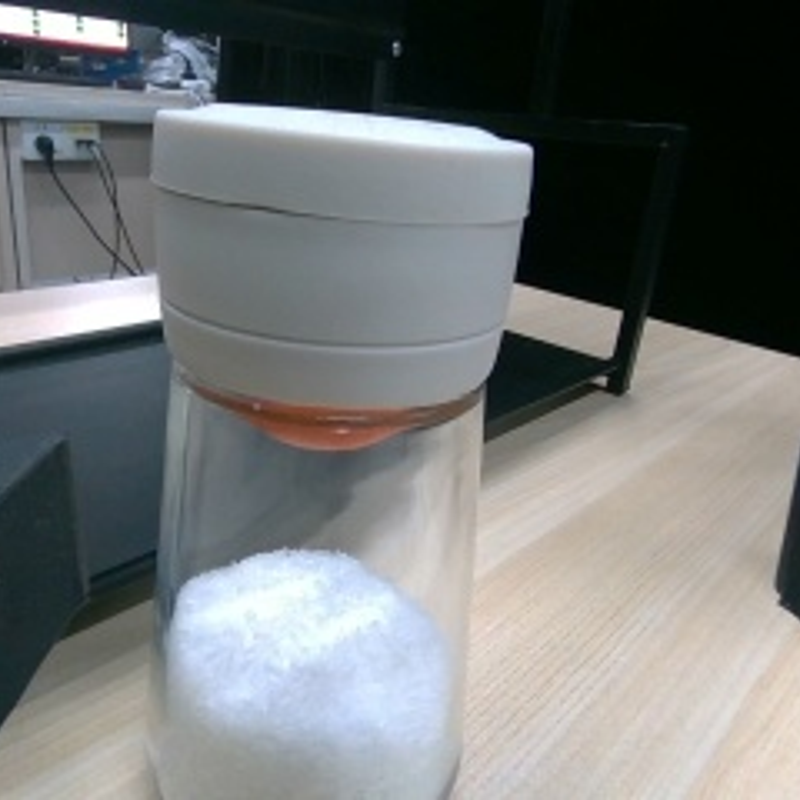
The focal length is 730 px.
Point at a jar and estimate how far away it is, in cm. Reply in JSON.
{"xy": [338, 225], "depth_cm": 9.2}
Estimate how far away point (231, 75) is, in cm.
144.7
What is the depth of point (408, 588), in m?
0.11
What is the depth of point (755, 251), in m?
1.05
